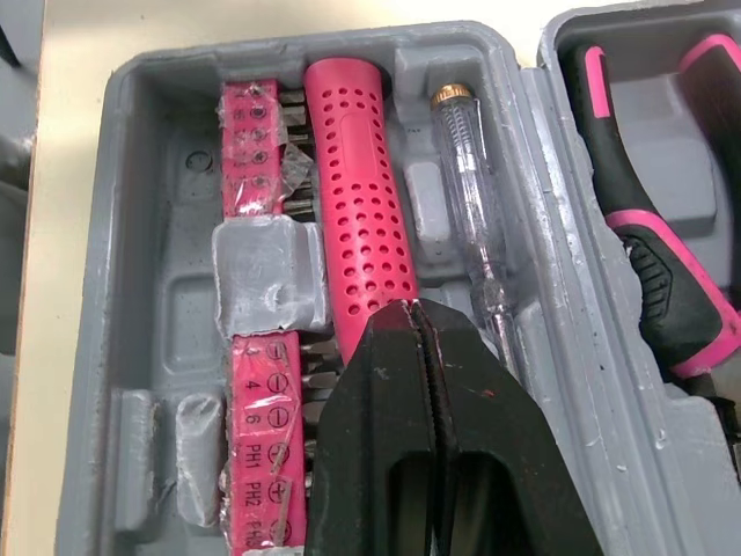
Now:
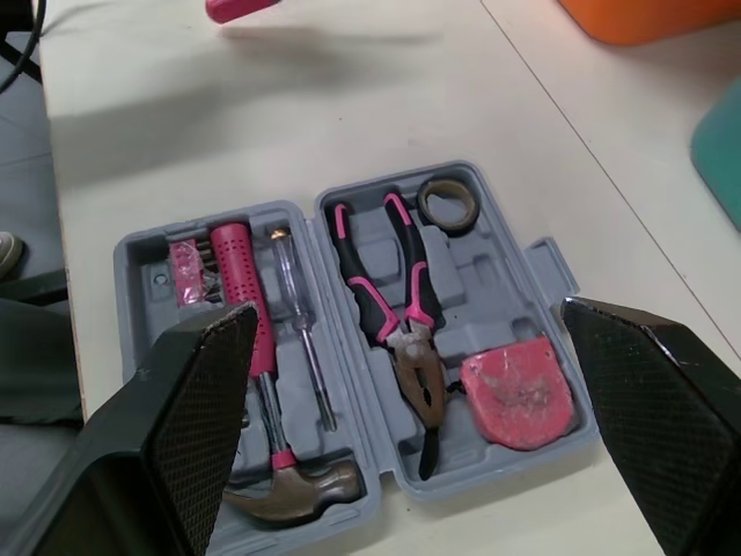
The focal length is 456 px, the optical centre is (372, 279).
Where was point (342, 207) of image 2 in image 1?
[600, 53]
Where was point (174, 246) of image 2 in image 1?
[232, 91]
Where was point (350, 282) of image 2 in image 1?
[616, 219]
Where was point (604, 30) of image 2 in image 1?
out of view
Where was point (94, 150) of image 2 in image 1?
out of view
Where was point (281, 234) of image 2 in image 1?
[461, 94]
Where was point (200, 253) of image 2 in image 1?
[284, 111]
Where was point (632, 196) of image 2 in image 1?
out of view
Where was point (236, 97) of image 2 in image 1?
out of view
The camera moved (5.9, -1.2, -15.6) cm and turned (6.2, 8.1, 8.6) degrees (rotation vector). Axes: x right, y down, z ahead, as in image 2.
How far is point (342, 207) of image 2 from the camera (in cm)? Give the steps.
Same point in image 1: (600, 53)
Lens distortion: small
Corrected for the turn = (600, 53) rotated by (-6.2, -8.1, -8.6) degrees = (487, 98)
Shift in x = 487 − 342 = 145 px
Pixels from centre = 487 − 372 = 115 px
Depth = (focal length × move right − pixels from centre × move ahead) / shift = (456 × 5.9 − 115 × (-15.6)) / 145 = (2690.4 − (-1794)) / 145 = 4484.4 / 145 = 30.9 cm
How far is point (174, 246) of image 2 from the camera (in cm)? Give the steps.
Same point in image 1: (232, 91)
Lens distortion: small
Corrected for the turn = (232, 91) rotated by (-6.2, -8.1, -8.6) degrees = (140, 165)
Shift in y = 165 − 246 = -81 px
Pixels from centre = 165 − 279 = -114 px
Depth = (focal length × move down − pixels from centre × move ahead) / shift = (456 × (-1.2) − (-114) × (-15.6)) / (-81) = (-547.2 − 1778.4) / (-81) = -2325.6 / (-81) = 28.7 cm
